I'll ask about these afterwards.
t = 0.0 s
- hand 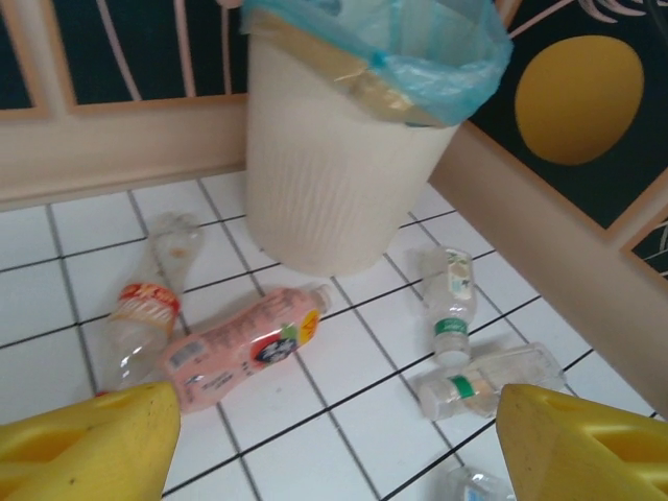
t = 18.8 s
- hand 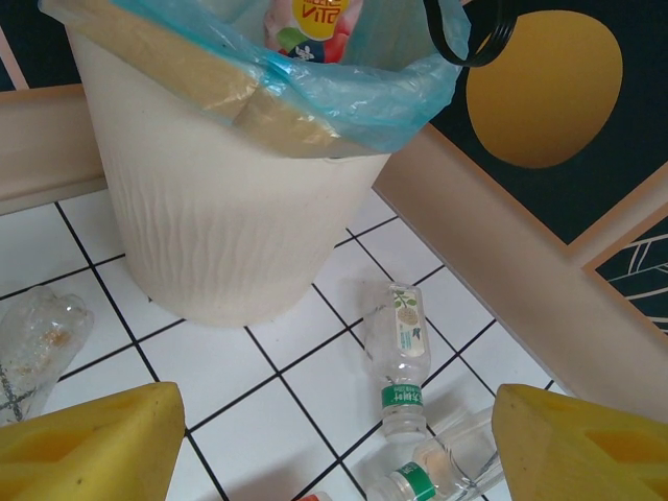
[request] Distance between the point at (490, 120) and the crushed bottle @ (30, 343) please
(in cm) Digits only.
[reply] 56.7
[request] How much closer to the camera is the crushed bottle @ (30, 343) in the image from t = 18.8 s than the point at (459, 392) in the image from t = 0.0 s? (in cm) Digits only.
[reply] 7.0
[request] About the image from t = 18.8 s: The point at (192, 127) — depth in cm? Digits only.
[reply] 22.9
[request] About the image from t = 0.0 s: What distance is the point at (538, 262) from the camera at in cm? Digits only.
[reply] 69.6
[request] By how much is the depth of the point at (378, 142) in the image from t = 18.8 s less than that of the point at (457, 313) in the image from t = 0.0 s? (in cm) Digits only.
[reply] 28.7
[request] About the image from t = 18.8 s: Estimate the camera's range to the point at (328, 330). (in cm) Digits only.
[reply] 46.7
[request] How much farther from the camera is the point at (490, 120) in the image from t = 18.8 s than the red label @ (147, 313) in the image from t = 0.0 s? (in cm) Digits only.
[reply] 13.7
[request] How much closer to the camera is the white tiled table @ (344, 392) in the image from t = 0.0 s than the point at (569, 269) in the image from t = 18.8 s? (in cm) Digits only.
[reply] 7.3
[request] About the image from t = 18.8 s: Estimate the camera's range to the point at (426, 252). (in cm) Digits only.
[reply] 59.3
